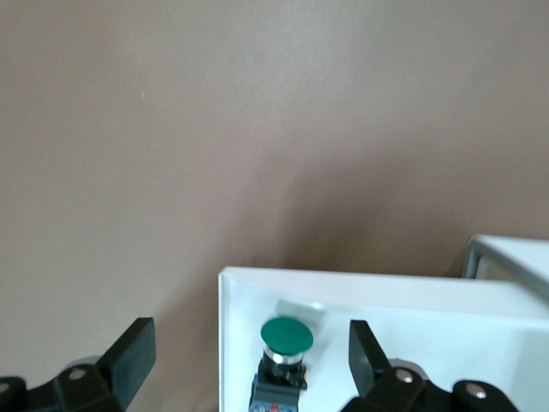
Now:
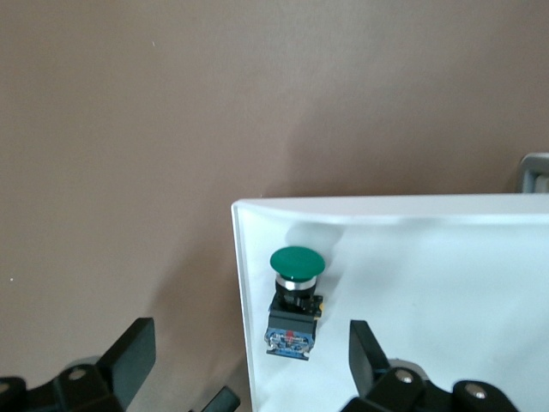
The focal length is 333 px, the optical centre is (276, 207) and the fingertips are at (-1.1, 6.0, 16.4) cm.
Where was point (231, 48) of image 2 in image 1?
[219, 109]
